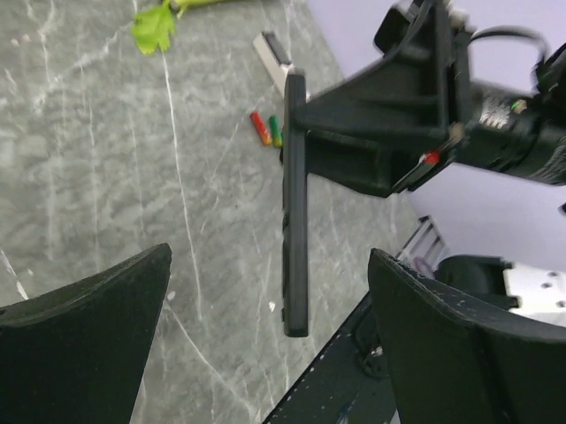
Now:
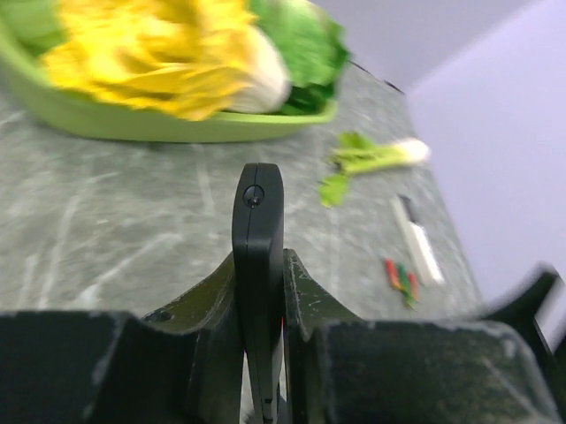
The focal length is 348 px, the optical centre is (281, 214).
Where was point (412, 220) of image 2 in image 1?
[280, 61]
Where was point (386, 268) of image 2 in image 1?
[254, 124]
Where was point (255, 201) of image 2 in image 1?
moved
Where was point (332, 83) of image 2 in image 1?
out of view
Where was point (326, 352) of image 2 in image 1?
on the gripper
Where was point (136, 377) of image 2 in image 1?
on the gripper
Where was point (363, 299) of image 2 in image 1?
[223, 163]
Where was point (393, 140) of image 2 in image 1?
out of view
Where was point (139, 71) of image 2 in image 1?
out of view
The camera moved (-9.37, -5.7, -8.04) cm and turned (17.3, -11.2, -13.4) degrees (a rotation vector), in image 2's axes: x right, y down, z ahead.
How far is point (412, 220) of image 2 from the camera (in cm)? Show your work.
In image 1: (280, 61)
Lens distortion: small
Corrected for the turn = (280, 61) rotated by (-17.3, 11.2, 13.4) degrees = (368, 183)
Disparity in x = 368 - 412 = -44 px
Pixels from centre = 368 - 281 = 87 px
Depth = (focal length × move right - pixels from centre × move ahead) / disparity = (348 × (-9.37) - 87 × (-8.04)) / (-44) = (-3260.76 - (-699.48)) / (-44) = -2561.28 / (-44) = 58.2 cm
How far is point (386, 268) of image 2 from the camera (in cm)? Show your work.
In image 1: (254, 124)
Lens distortion: small
Corrected for the turn = (254, 124) rotated by (-17.3, 11.2, 13.4) degrees = (331, 234)
Disparity in x = 331 - 386 = -55 px
Pixels from centre = 331 - 281 = 50 px
Depth = (focal length × move right - pixels from centre × move ahead) / disparity = (348 × (-9.37) - 50 × (-8.04)) / (-55) = (-3260.76 - (-402)) / (-55) = -2858.76 / (-55) = 52.0 cm
